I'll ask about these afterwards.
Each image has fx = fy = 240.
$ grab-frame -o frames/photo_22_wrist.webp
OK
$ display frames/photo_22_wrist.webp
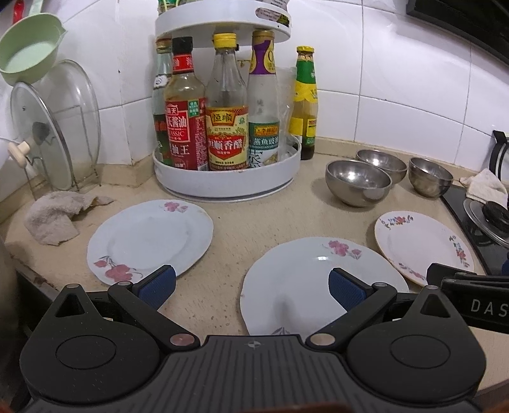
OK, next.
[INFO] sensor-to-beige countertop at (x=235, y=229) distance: 329 millimeters
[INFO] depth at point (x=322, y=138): 573 millimeters
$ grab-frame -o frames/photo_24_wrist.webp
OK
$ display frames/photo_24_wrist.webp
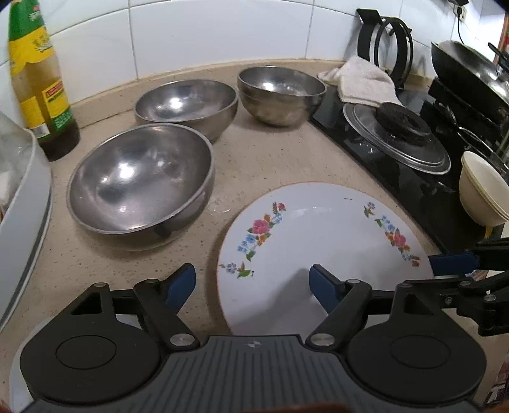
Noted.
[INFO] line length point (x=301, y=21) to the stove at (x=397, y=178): 349 millimeters
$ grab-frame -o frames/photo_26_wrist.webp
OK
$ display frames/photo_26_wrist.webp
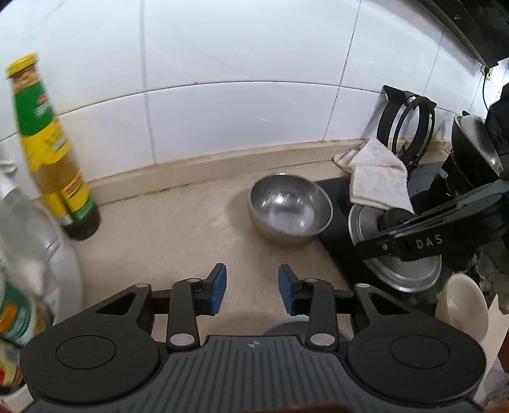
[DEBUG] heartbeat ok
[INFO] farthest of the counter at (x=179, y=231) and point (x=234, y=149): point (x=234, y=149)
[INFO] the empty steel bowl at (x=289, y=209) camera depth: 340 millimeters
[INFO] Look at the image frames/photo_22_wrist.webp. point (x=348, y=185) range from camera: 331 millimeters
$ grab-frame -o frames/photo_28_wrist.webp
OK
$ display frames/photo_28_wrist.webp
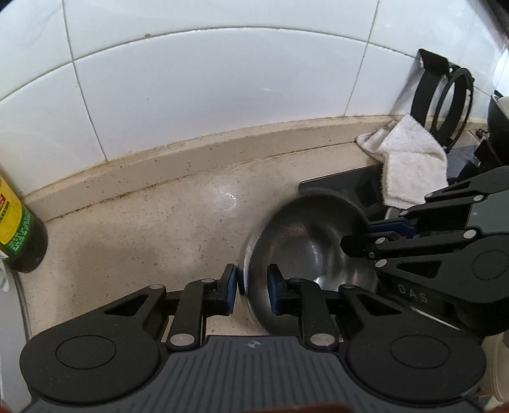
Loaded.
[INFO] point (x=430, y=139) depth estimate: 291 millimeters
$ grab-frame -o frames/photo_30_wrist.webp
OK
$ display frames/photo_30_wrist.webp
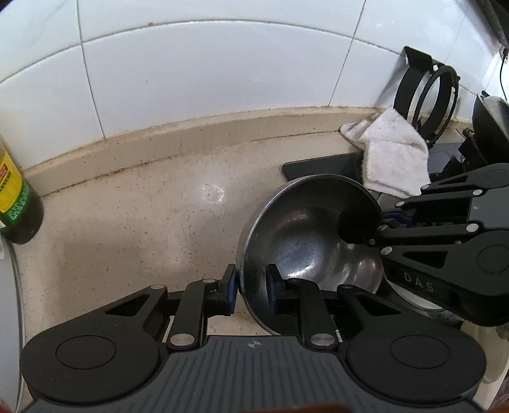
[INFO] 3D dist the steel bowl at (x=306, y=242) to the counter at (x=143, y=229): 162 millimeters
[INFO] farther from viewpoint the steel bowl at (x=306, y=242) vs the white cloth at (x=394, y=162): the white cloth
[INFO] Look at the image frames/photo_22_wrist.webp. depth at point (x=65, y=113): 328 millimeters
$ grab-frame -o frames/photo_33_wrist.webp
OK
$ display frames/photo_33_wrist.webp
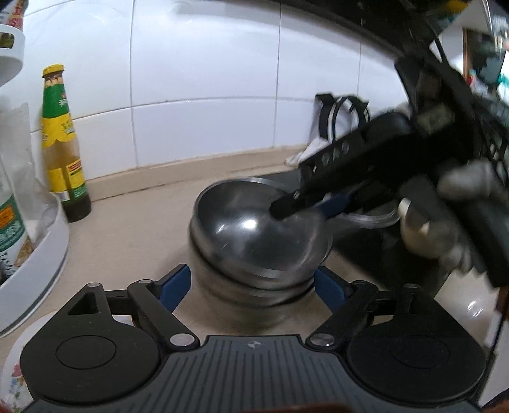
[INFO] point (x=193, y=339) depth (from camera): 61 millimeters
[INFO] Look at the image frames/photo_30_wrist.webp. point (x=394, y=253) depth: 109 millimeters
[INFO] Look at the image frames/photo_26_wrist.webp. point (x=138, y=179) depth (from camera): 344 millimeters
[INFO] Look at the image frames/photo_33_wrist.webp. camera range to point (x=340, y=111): 645 millimeters
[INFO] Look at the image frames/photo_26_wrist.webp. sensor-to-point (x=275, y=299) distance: 277 millimeters
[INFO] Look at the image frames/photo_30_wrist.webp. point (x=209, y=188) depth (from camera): 269 millimeters
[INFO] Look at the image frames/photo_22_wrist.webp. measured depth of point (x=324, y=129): 569 millimeters
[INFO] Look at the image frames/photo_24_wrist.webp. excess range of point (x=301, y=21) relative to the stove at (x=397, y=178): 95 millimeters
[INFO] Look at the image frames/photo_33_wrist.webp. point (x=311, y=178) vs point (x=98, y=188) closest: point (x=311, y=178)
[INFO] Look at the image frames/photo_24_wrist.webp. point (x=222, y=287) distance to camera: 143 millimeters
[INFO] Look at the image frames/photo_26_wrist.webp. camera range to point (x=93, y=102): 236 millimeters
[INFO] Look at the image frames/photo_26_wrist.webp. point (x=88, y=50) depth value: 183 millimeters
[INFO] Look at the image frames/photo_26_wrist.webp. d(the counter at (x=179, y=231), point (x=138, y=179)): 112 millimeters
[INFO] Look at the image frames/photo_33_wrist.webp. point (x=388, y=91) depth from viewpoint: 727 millimeters
